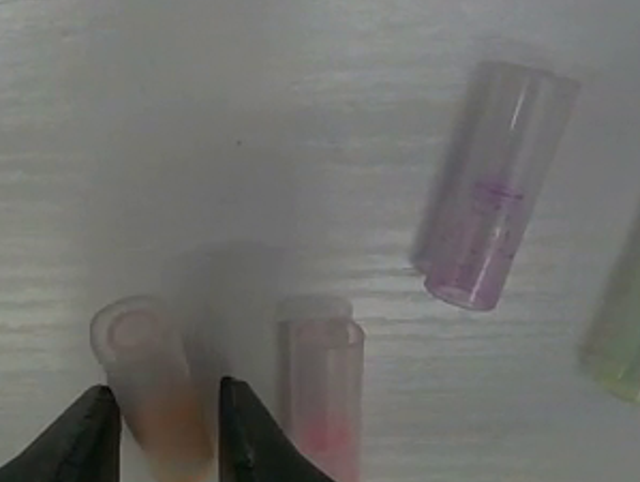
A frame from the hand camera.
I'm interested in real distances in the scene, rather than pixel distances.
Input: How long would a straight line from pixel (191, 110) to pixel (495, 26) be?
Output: Roughly 2.0 in.
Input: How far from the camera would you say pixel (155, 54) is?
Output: Roughly 5.3 in.
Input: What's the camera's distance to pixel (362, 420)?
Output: Roughly 6.2 in.
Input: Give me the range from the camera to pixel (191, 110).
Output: Roughly 5.4 in.
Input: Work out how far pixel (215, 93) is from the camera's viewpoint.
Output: Roughly 5.4 in.
